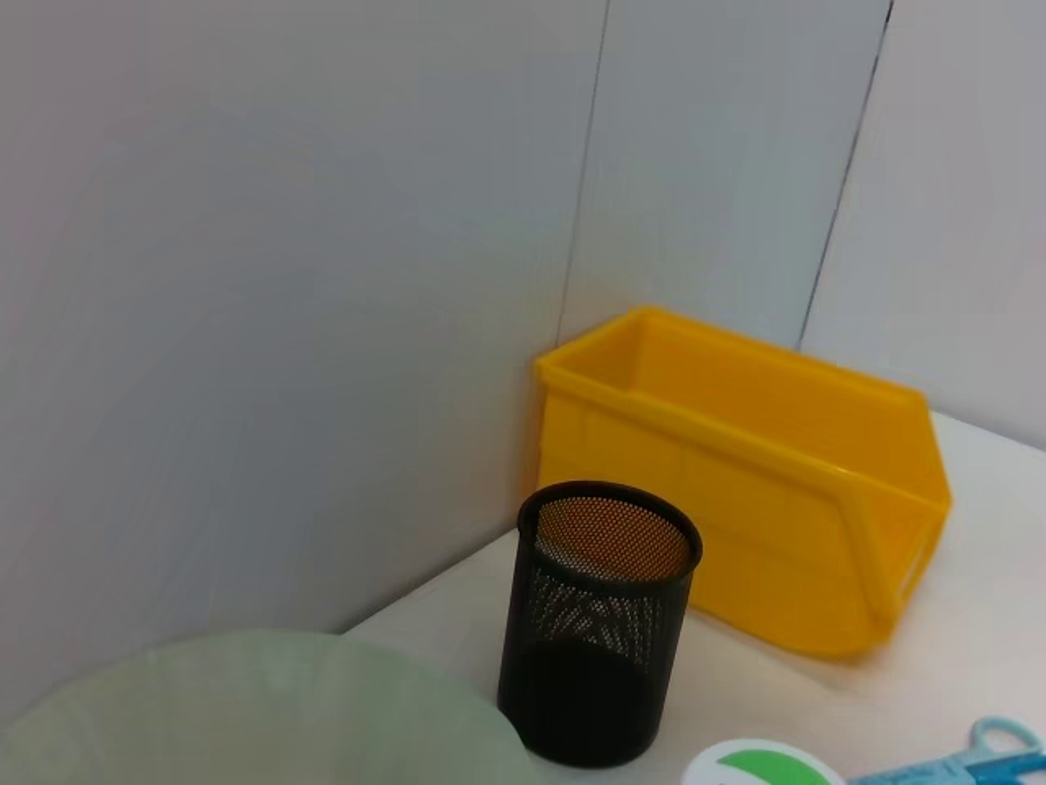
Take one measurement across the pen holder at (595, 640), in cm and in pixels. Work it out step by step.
Real span ≈ 7.5 cm
Edges: (511, 604), (675, 646)
Span in the image = sqrt((675 - 511)^2 + (646 - 604)^2) = 169 px
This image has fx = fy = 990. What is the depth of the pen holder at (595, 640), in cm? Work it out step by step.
Distance = focal length * real span / span in the image = 990 * 7.5 / 169 = 43.9 cm
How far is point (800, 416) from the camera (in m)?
0.626
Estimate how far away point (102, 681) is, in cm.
38.9
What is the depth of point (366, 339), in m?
0.457
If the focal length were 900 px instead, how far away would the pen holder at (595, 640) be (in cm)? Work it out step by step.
Distance = focal length * real span / span in the image = 900 * 7.5 / 169 = 39.9 cm
